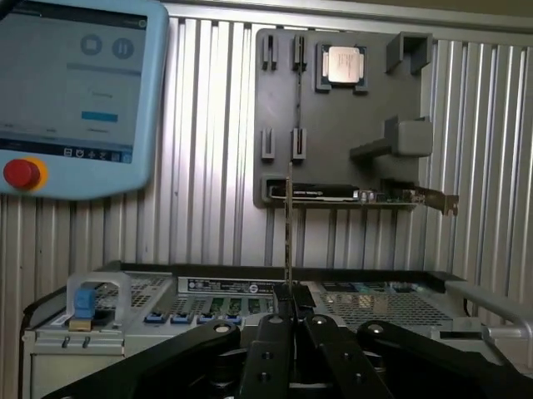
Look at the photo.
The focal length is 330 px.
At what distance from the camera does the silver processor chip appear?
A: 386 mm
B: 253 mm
A
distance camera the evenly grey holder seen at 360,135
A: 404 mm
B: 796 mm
A
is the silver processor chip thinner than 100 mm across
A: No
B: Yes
B
